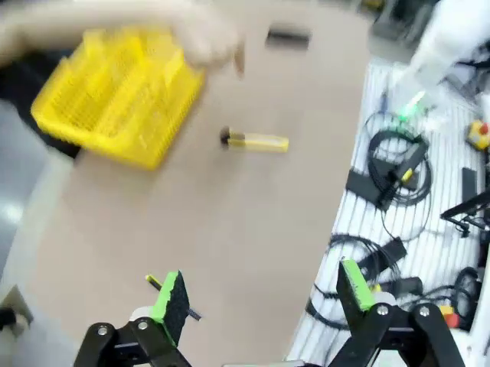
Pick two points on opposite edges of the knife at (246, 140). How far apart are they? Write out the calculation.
True size ≈ 14.4 cm
Edge pixels: (220, 136), (288, 148)
Size in pixels = √((288 − 220)² + (148 − 136)²) = 69 px
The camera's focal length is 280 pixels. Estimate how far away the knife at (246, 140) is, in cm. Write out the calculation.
Depth = focal length × true size / size in pixels = 280 × 14.4 / 69 = 58.4 cm
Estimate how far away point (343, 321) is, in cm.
57.3
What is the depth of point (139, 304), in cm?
48.1
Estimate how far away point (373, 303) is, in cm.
9.5
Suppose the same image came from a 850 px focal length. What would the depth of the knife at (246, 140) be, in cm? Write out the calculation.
Depth = focal length × true size / size in pixels = 850 × 14.4 / 69 = 177.4 cm
